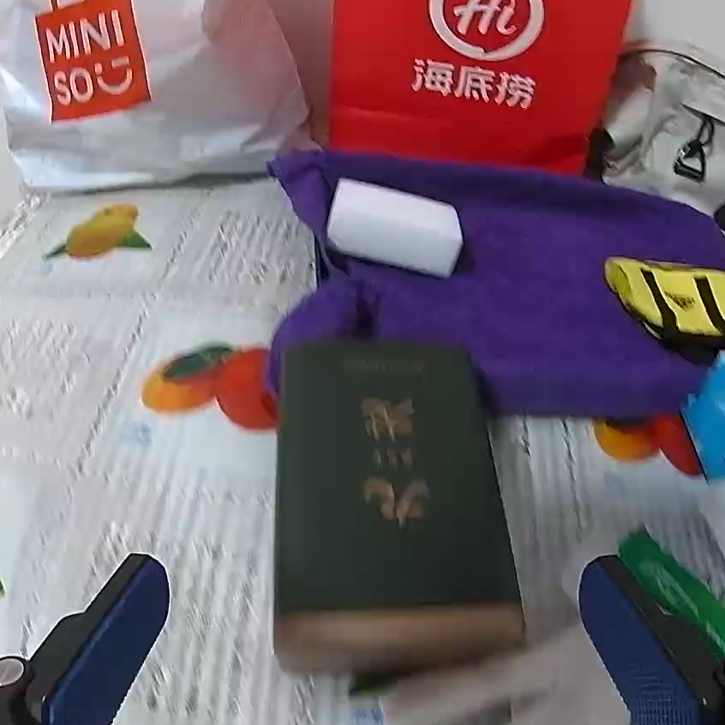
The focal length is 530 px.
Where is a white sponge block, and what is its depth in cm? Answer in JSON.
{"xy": [395, 232], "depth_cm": 30.4}
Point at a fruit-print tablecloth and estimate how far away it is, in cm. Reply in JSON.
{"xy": [56, 418], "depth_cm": 24.3}
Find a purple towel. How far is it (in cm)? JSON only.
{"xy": [540, 299], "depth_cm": 32.9}
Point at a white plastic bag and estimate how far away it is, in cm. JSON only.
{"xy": [127, 6], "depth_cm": 22.7}
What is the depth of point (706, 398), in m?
0.259
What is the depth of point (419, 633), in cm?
14.7
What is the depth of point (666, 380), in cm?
25.9
